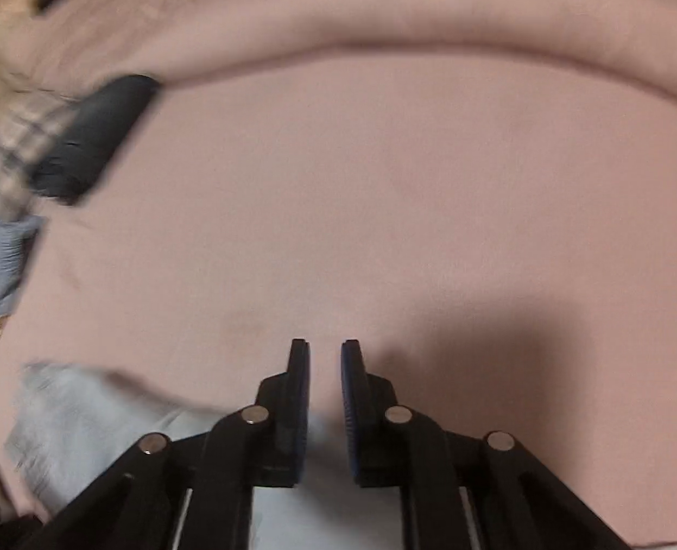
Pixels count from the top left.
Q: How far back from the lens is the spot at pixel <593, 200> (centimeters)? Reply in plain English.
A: The camera sees the spot at pixel <593, 200> at a depth of 15.9cm.
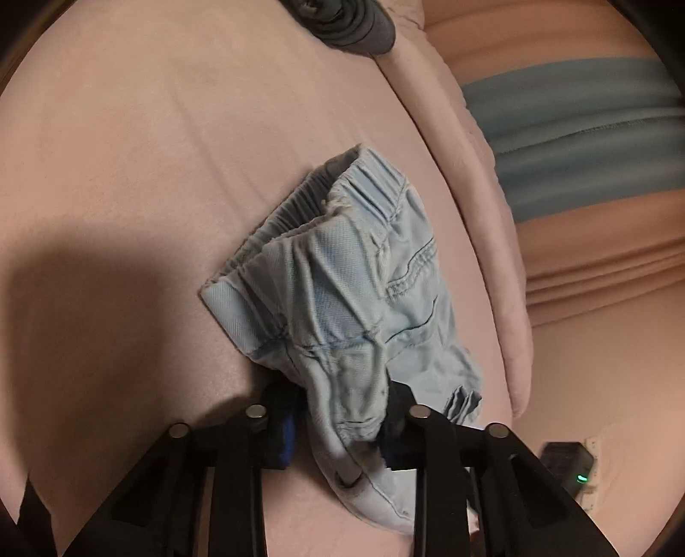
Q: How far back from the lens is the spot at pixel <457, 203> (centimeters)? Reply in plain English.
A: The camera sees the spot at pixel <457, 203> at a depth of 42.6cm.
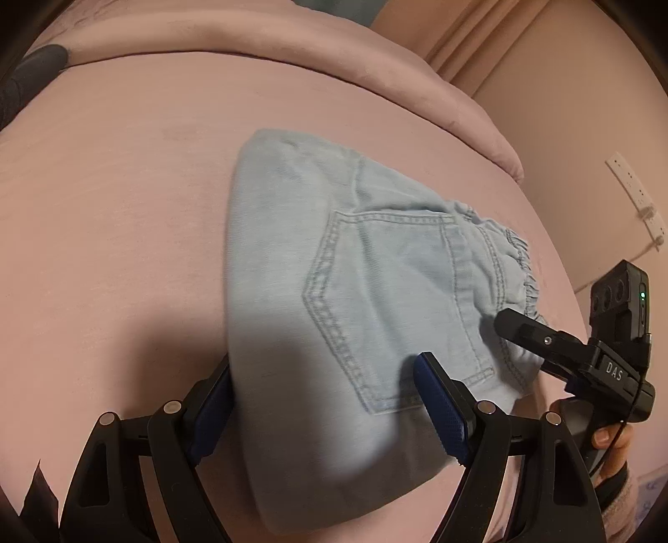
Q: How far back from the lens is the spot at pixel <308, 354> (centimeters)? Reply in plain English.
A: The camera sees the spot at pixel <308, 354> at a depth of 10.5cm.
